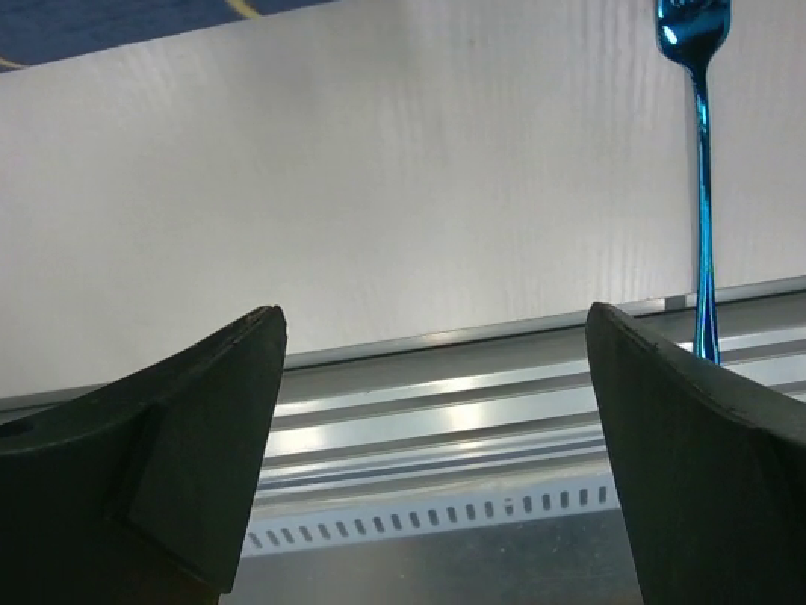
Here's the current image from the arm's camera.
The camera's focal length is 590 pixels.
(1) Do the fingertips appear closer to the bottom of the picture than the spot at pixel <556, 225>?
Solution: Yes
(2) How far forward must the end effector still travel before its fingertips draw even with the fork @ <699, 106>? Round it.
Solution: 9 centimeters
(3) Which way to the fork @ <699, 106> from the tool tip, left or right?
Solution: Right
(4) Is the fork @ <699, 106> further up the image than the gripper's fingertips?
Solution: Yes
